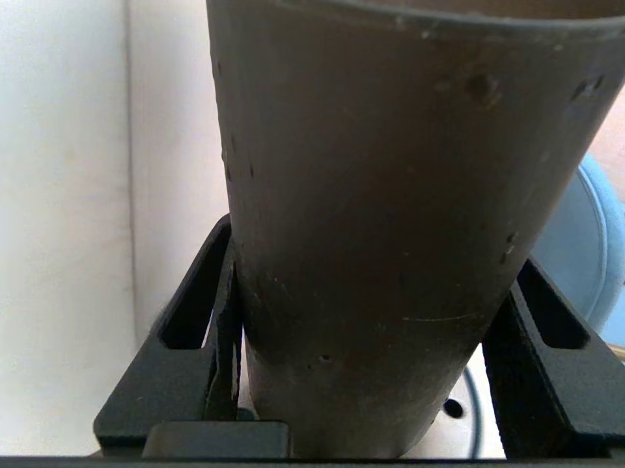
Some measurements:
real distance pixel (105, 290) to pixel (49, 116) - 2.3 in
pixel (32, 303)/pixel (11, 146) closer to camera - pixel (11, 146)
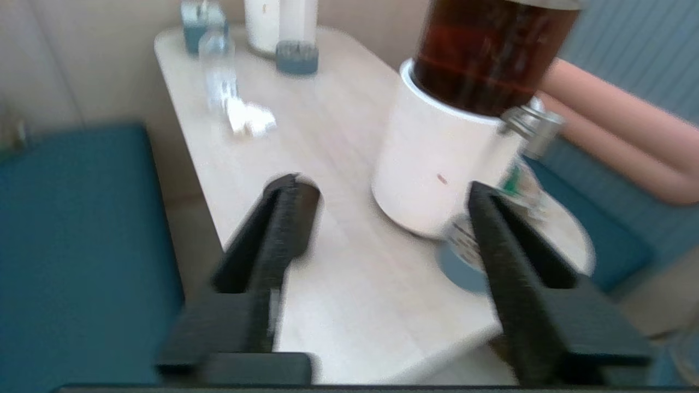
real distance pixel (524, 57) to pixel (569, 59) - 40.9 in
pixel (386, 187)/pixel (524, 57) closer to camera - pixel (524, 57)
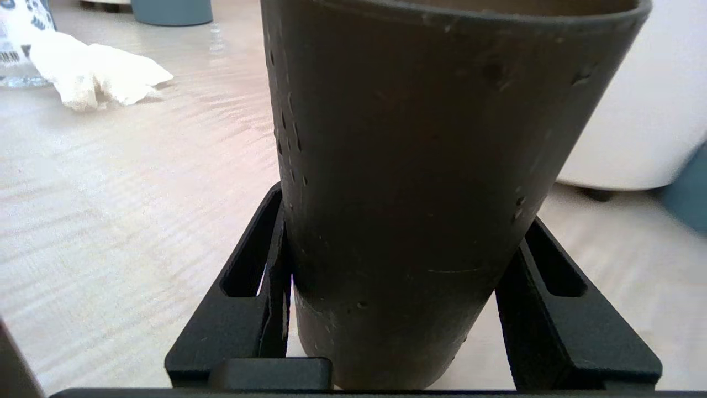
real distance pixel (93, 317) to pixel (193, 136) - 6.9 in
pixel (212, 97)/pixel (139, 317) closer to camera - pixel (139, 317)
